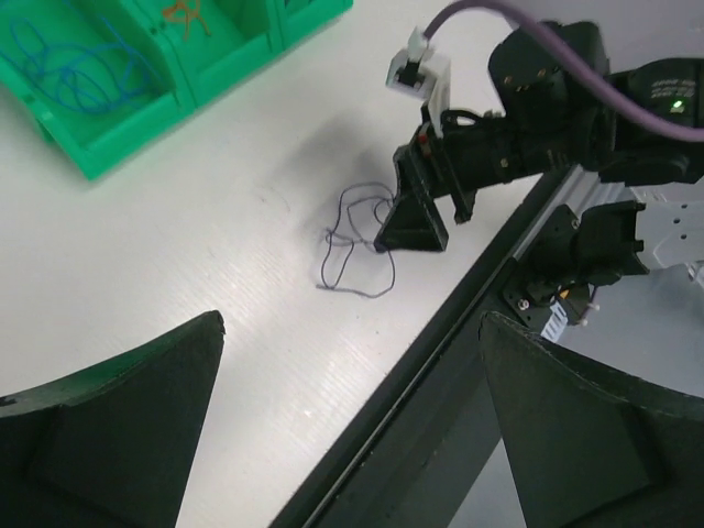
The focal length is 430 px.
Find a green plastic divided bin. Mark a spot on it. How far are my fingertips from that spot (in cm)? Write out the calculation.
Where the fingertips would meet: at (349, 320), depth ≈ 14.9 cm
Green plastic divided bin: at (101, 138), depth ≈ 35.8 cm
Ahead = object depth - fingertip depth = 35.8 - 14.9 = 20.9 cm
Right of the fingertips ≈ -21.0 cm
Down from the fingertips ≈ -12.8 cm
Total distance = √(ahead² + right² + down²) = √(20.9² + (-21.0)² + (-12.8)²) = 32.3 cm
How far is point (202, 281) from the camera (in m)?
0.416
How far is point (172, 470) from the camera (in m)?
0.108
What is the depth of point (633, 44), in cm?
62.9
